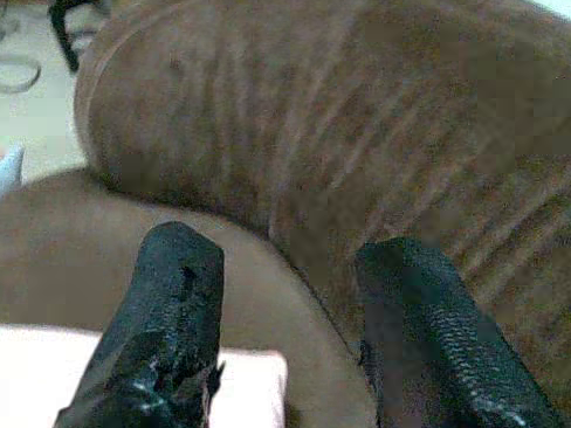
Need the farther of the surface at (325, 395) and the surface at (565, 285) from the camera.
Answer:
The surface at (325, 395).
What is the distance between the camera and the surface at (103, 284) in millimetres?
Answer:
540 millimetres.
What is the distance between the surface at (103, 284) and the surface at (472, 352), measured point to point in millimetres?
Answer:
533 millimetres.
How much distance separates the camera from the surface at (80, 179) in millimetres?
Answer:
687 millimetres.
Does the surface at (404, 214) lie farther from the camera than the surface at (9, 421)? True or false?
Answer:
True.
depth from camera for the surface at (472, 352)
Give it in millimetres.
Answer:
65 millimetres.
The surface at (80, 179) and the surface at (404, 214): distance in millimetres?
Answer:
467 millimetres.
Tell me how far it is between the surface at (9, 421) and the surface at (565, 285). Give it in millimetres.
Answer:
428 millimetres.
